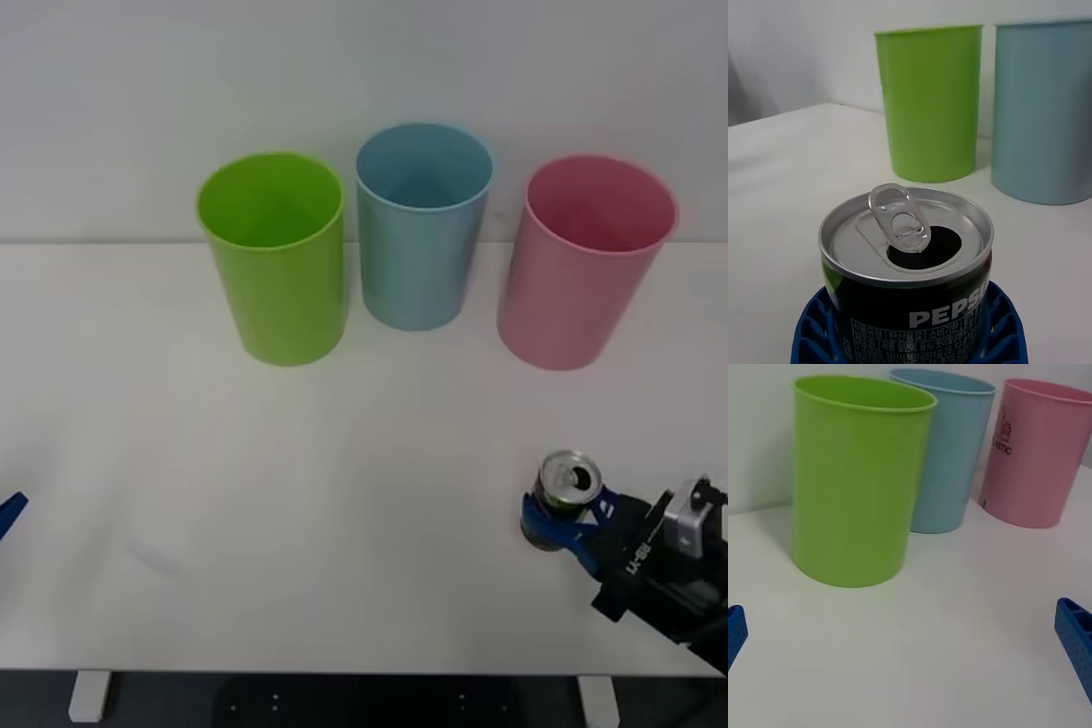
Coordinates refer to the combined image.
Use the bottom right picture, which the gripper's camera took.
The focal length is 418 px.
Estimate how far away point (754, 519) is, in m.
0.57
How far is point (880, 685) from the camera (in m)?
0.36
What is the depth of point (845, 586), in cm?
46.9
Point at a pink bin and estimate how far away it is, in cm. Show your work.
Location: (1037, 452)
Edges: (991, 445), (1080, 464)
Size in the image = √((1080 - 991)² + (464 - 445)²) = 91 px
Real size ≈ 13.7 cm
Distance from the camera = focal length · real size / size in the image = 418 · 13.7 / 91 = 62.9 cm
